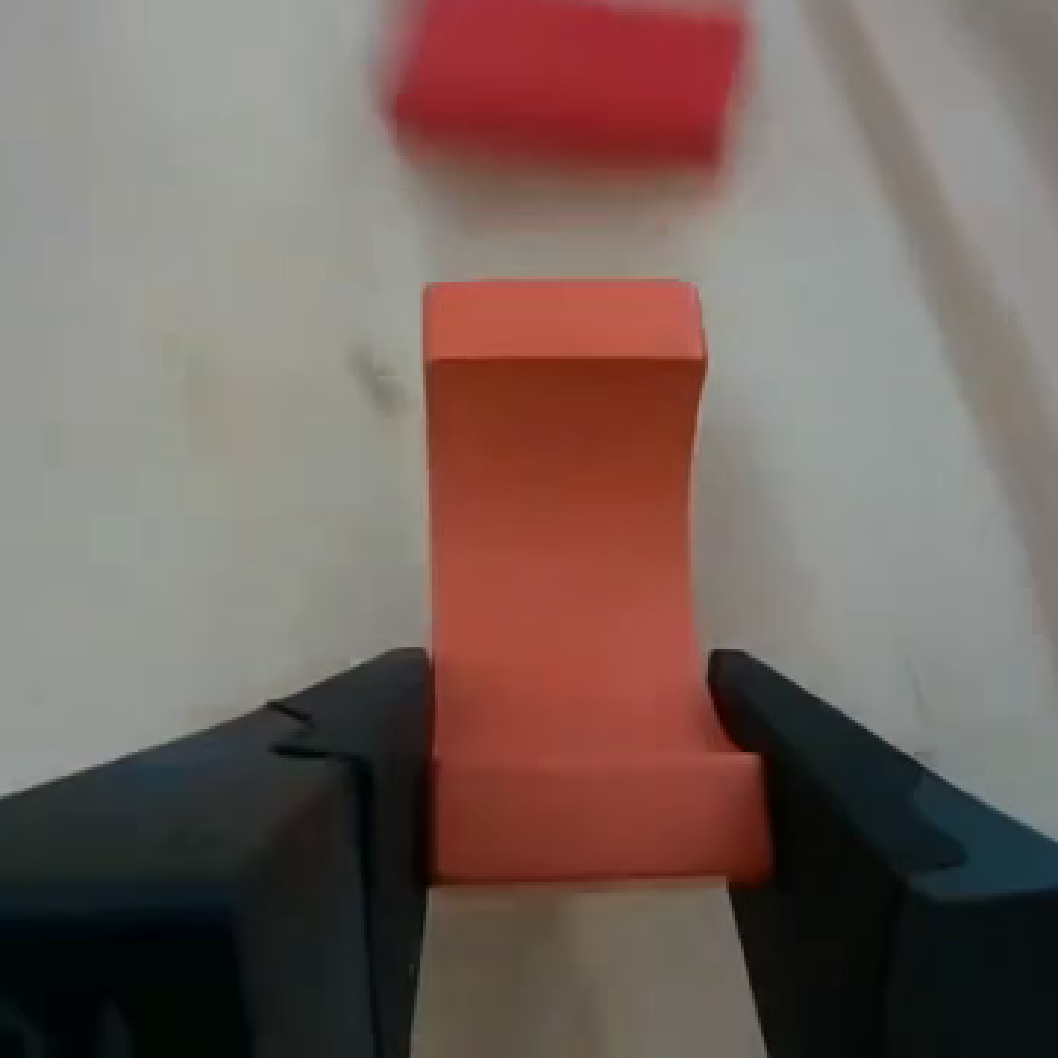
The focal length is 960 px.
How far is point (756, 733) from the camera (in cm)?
8.5
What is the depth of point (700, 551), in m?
0.14
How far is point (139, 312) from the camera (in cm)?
17.0
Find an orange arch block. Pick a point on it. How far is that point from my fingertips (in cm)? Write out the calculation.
Where the fingertips would meet: at (565, 704), depth ≈ 11.0 cm
Orange arch block: at (595, 780), depth ≈ 8.3 cm
Ahead = object depth - fingertip depth = 8.3 - 11.0 = -2.7 cm
Right of the fingertips ≈ 0.0 cm
Down from the fingertips ≈ 0.2 cm
Total distance = sqrt(ahead^2 + right^2 + down^2) = sqrt((-2.7)^2 + 0.0^2 + 0.2^2) = 2.7 cm
